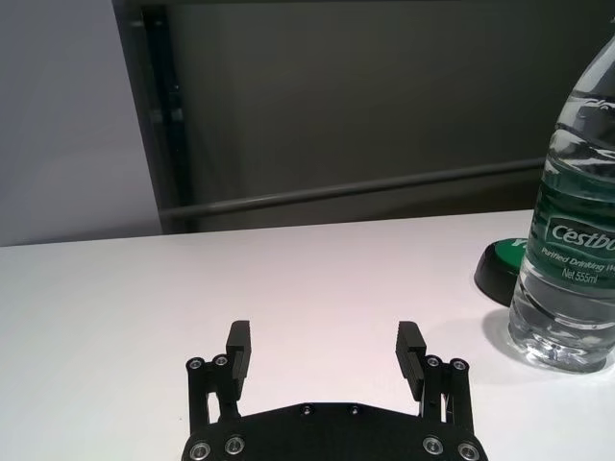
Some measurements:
From this vantage point, how far off is pixel (253,270)?
39.9 cm

From this vantage point, how far off is pixel (77,134)?
46.0 cm

From this vantage point, how far off is pixel (410,50)?
81.2 cm

From this vantage point, how far off is pixel (479,124)?
91.1 cm

From this vantage point, how far off is pixel (598,274)?
21.4 cm

